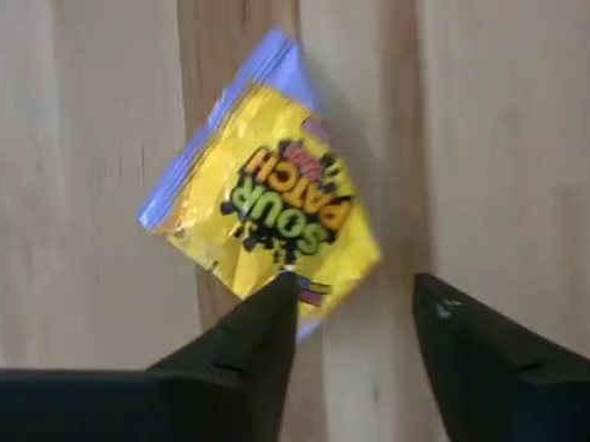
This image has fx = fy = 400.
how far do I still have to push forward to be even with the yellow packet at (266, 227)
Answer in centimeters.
2.6 centimeters

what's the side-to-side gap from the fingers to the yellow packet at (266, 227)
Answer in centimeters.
left: 2.9 centimeters

